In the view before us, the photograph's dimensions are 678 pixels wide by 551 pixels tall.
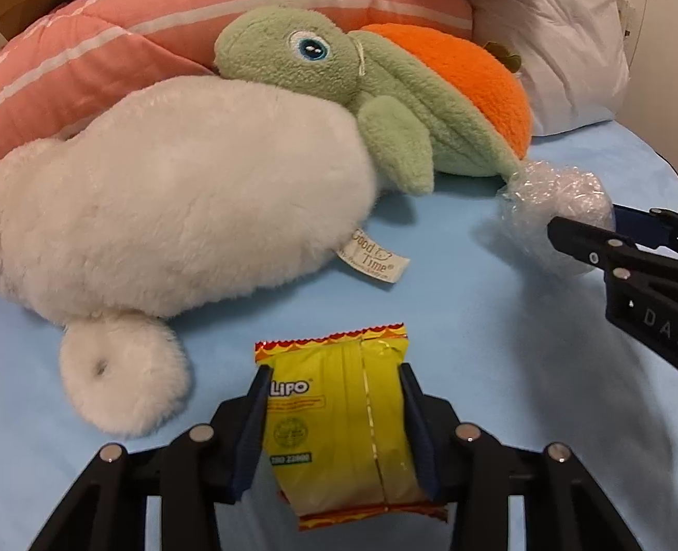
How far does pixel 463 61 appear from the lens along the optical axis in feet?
0.536

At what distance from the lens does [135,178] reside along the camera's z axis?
10.4 cm

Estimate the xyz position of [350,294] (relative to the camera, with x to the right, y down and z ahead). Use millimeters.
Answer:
(6, 10, 168)

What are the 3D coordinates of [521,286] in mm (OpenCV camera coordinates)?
(112, 5, 173)

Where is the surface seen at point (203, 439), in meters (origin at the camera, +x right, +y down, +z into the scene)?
(-0.035, 0.042, 0.070)

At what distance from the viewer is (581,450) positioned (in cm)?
11.1

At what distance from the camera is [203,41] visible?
154 mm

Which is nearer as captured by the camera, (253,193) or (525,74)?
(253,193)

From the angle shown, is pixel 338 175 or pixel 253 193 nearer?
pixel 253 193

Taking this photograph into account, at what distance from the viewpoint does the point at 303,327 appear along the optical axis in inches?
6.18

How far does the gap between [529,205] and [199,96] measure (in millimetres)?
177

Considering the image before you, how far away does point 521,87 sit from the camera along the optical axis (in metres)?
0.192

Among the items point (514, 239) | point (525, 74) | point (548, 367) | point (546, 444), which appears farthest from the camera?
point (525, 74)

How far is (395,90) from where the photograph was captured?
0.167m

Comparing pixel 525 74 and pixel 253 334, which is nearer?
pixel 253 334

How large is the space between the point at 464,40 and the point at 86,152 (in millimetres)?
256

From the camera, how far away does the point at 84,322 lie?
124 mm

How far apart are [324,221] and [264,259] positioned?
0.033 m

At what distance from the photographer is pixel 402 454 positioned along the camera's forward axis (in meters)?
0.085

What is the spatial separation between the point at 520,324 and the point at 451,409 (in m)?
0.100

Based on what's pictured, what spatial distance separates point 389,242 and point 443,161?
0.068m

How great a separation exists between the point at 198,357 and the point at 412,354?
10.7 centimetres

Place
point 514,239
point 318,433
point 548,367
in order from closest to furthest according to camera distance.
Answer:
point 318,433 → point 548,367 → point 514,239
